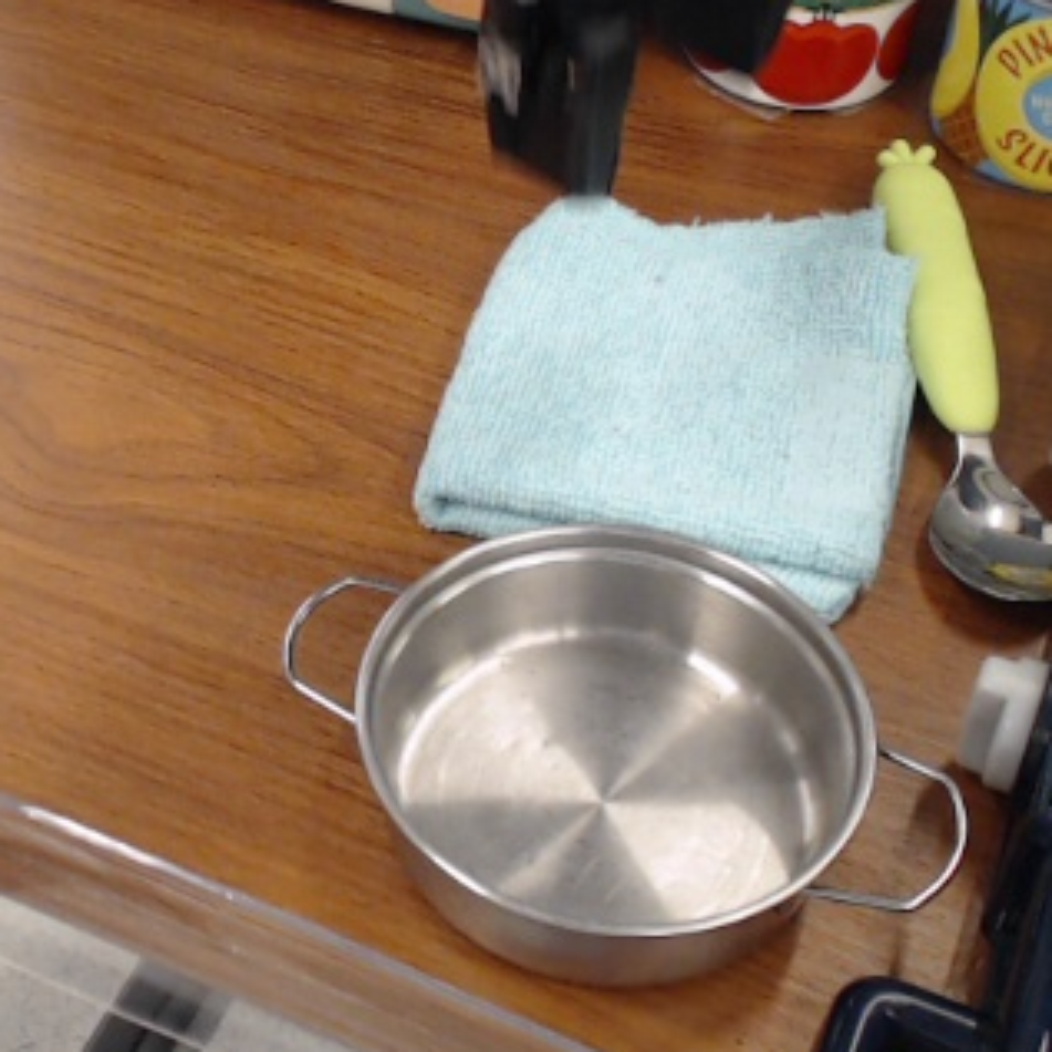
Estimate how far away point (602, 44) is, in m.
0.382
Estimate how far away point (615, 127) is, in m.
0.403
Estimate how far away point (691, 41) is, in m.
0.455
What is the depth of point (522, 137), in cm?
42.2
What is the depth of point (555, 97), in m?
0.394
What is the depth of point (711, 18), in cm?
44.7
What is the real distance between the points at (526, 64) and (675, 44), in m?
0.089
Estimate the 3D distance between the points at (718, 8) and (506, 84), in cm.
8.1
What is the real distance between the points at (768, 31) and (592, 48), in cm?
7.5
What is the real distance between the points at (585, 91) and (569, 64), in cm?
0.6
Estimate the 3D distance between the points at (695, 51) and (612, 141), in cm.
6.3
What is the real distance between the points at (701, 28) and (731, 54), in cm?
0.9
